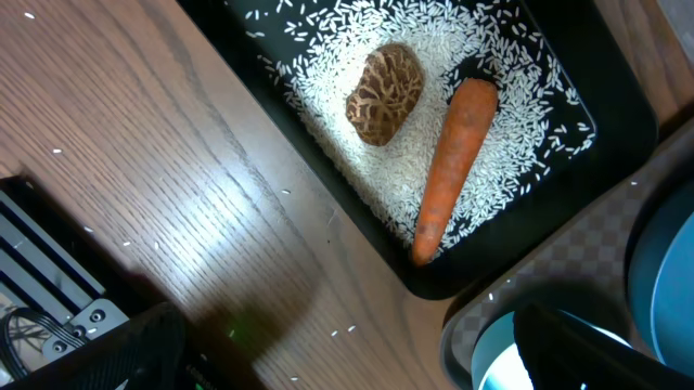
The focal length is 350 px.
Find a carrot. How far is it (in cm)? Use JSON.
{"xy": [475, 99], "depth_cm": 21.5}
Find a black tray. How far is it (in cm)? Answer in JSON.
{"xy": [567, 21], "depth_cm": 21.3}
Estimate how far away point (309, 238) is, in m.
0.27
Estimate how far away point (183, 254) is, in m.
0.27
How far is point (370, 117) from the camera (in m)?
0.22
